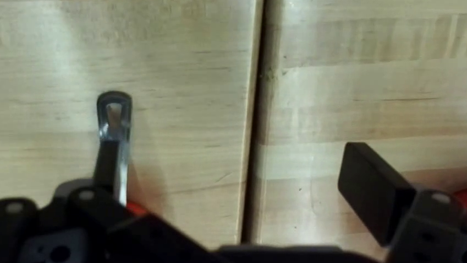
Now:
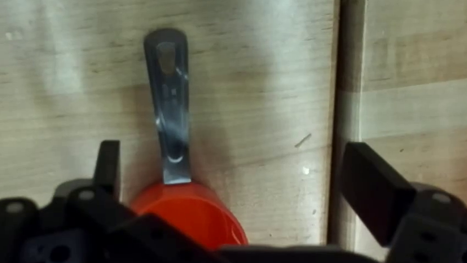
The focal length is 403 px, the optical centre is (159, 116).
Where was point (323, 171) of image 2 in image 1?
[238, 200]
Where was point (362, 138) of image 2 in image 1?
[271, 178]
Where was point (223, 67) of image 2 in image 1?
[160, 121]
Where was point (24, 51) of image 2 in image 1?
[1, 100]
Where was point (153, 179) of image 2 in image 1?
hidden
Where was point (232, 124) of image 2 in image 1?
[167, 163]
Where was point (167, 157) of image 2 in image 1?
hidden
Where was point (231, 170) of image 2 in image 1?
[165, 196]
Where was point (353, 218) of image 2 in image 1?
[260, 236]
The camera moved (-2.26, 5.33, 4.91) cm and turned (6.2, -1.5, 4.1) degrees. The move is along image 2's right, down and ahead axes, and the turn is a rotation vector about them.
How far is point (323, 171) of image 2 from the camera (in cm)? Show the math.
Match in image 1: (238, 200)
Lens distortion: small
Without the rotation = (238, 200) rotated by (-6.2, 1.5, -4.1) degrees = (259, 241)
Shift in y = 241 - 171 = 70 px
Pixels from centre = 241 - 116 = 125 px
Depth = (focal length × move down - pixels from centre × move ahead) / shift = (403 × 5.33 - 125 × 4.91) / 70 = (2147.99 - 613.75) / 70 = 1534.24 / 70 = 21.9 cm
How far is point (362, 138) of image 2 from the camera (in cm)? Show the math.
Match in image 1: (271, 178)
Lens distortion: small
Without the rotation = (271, 178) rotated by (-6.2, 1.5, -4.1) degrees = (291, 215)
Shift in y = 215 - 138 = 77 px
Pixels from centre = 215 - 116 = 99 px
Depth = (focal length × move down - pixels from centre × move ahead) / shift = (403 × 5.33 - 99 × 4.91) / 77 = (2147.99 - 486.09) / 77 = 1661.9 / 77 = 21.6 cm
